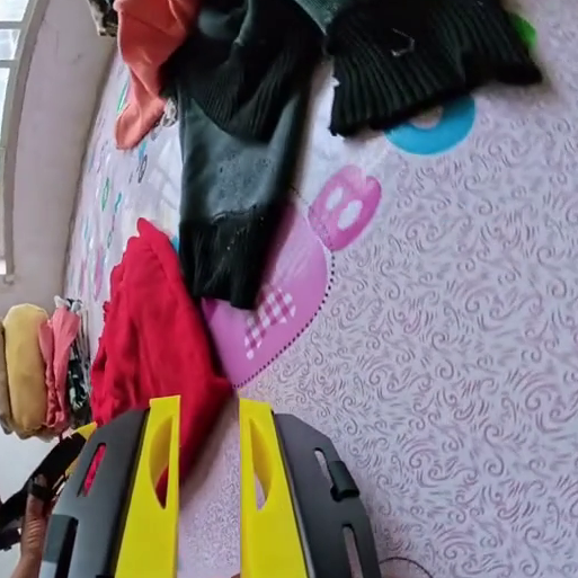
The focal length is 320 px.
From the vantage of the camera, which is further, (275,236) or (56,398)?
(56,398)

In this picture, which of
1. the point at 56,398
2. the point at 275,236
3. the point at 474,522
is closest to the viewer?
the point at 474,522

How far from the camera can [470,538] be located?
103 millimetres

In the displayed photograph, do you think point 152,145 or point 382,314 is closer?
point 382,314

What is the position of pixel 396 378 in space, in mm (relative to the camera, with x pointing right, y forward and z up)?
(56, 157, -42)

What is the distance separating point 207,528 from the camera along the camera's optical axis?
0.252 meters

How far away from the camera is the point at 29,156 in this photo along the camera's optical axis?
1.707 meters

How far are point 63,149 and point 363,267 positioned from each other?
8.015 ft

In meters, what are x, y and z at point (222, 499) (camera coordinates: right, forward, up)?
(-0.055, 0.239, -0.189)

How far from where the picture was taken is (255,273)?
0.824 feet

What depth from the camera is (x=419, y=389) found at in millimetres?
147

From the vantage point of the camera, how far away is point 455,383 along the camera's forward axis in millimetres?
135

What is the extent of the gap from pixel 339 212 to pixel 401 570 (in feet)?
0.676

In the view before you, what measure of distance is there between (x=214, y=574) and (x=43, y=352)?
39.87 inches

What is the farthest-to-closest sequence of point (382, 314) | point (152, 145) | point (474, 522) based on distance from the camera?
point (152, 145) > point (382, 314) > point (474, 522)

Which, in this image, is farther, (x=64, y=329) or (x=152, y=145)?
(x=64, y=329)

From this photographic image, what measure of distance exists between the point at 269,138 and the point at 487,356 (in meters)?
0.218

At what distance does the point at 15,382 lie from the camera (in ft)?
2.524

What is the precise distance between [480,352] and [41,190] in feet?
8.851

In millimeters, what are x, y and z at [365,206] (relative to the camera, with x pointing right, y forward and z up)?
(46, 192, 49)

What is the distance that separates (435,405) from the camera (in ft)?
0.455

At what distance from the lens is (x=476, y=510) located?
0.352 ft

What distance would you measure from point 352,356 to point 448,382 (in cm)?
5.8
